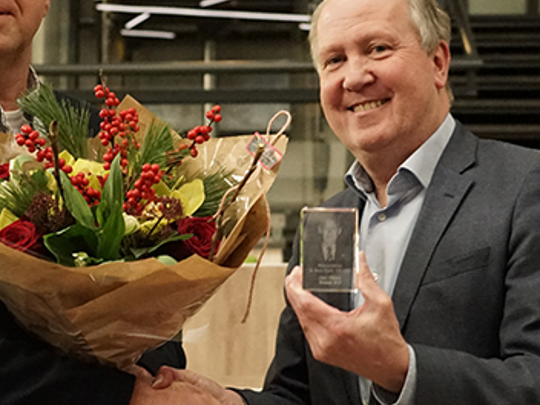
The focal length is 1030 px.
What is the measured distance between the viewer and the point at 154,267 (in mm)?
1223

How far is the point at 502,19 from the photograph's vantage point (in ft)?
27.7

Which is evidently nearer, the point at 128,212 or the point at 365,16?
the point at 128,212

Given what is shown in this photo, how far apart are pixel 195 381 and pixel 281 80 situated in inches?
138

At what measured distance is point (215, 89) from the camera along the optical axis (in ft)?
16.7

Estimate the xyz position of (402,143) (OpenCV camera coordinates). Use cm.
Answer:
(22, -10, 169)

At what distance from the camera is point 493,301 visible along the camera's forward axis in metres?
1.52

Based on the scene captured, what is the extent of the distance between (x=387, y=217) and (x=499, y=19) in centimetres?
712

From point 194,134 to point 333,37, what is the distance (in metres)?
0.39

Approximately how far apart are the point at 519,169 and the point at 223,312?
2.51m

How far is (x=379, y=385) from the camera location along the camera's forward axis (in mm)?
1416

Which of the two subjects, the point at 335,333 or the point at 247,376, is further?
the point at 247,376

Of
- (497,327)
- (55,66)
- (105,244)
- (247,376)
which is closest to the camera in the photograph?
(105,244)

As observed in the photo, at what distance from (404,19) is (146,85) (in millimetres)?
3508

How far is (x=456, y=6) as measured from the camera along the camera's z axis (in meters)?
5.32

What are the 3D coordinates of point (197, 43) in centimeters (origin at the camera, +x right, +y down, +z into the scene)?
(-35, -77, 500)

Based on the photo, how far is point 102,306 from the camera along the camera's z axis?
1265mm

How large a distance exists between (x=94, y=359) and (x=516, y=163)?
708mm

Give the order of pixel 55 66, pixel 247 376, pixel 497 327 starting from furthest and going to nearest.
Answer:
pixel 55 66 → pixel 247 376 → pixel 497 327

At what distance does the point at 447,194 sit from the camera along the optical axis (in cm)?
162

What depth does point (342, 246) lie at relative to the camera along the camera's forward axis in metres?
1.30

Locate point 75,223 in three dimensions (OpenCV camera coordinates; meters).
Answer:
(-0.24, 0.03, 1.28)

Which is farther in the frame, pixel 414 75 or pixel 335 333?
pixel 414 75
